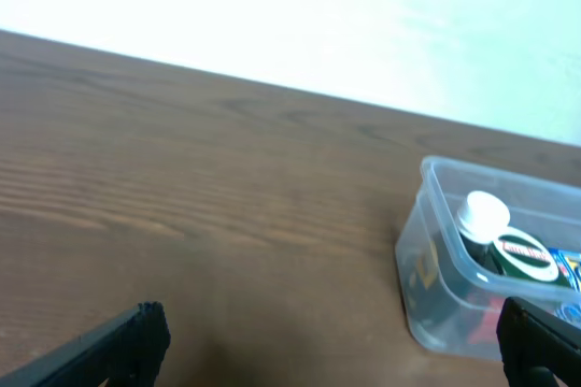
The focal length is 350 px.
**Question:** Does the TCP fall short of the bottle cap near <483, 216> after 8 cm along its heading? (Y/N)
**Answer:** Y

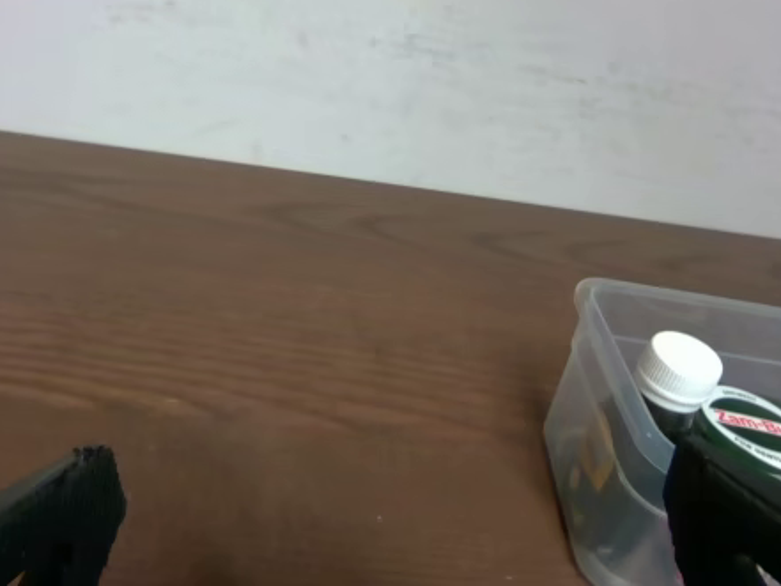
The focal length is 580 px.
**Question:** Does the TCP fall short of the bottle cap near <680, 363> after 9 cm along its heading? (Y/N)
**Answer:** Y

